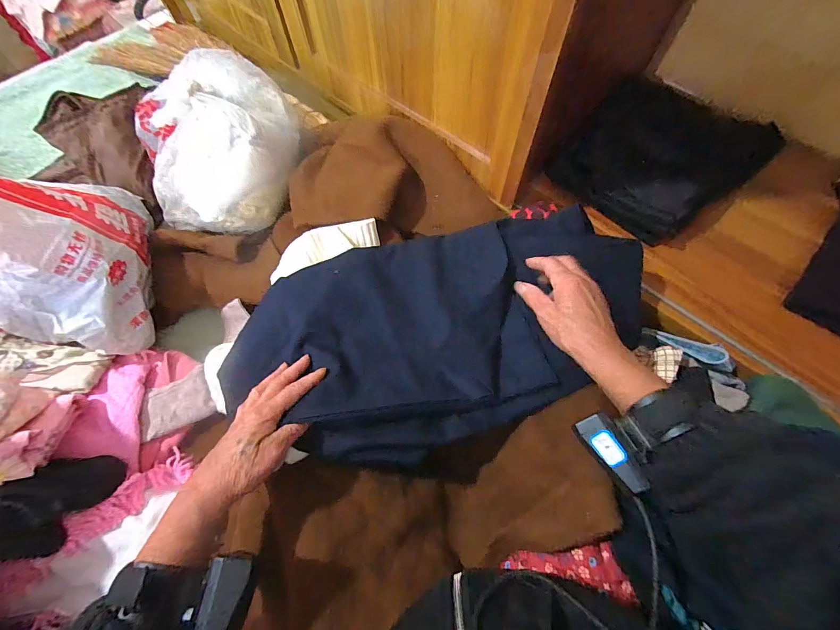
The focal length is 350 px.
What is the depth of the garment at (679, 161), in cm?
56.4
